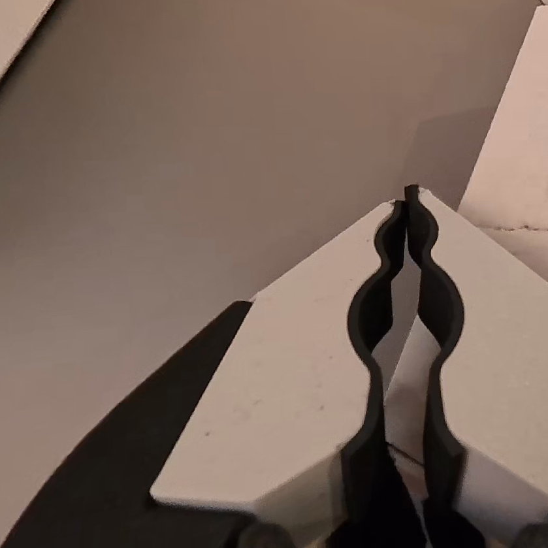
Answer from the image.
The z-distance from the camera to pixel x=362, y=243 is 11.0 cm.
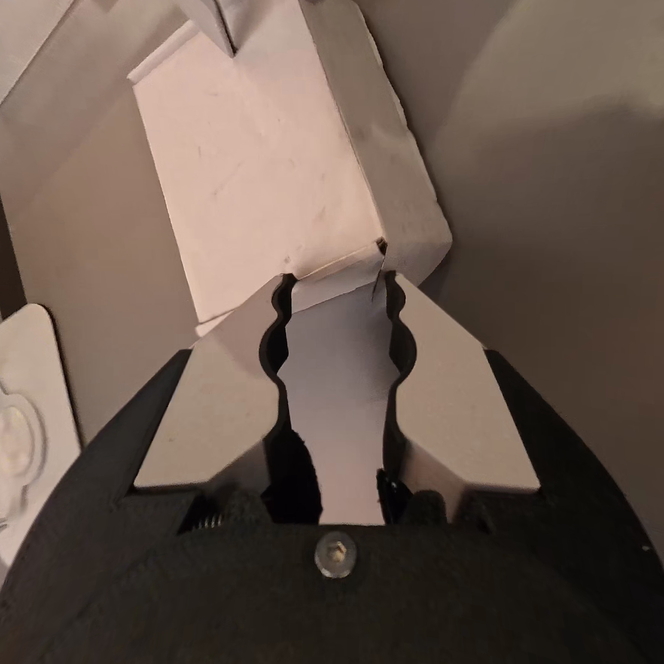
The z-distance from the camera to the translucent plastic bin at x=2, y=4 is 27.7 cm.
